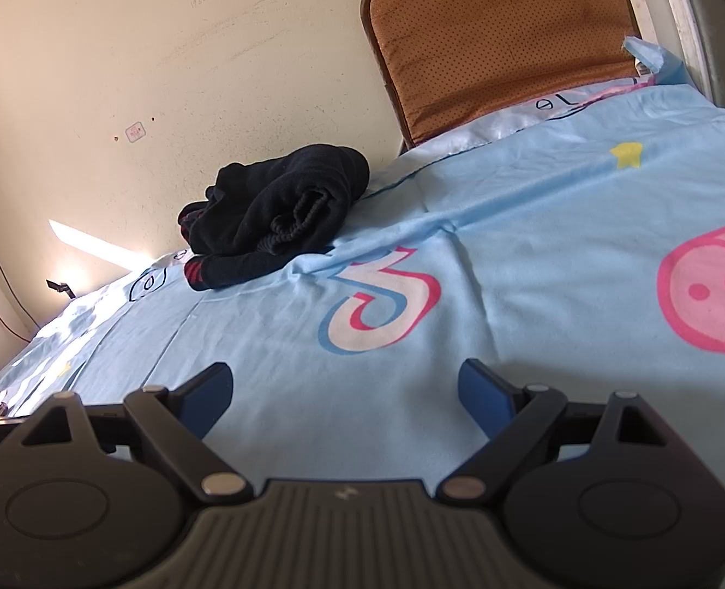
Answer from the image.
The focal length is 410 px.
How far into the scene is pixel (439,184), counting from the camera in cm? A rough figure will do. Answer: 32 cm
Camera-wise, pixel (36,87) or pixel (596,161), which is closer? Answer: Pixel (596,161)
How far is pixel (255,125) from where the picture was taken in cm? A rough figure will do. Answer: 39 cm
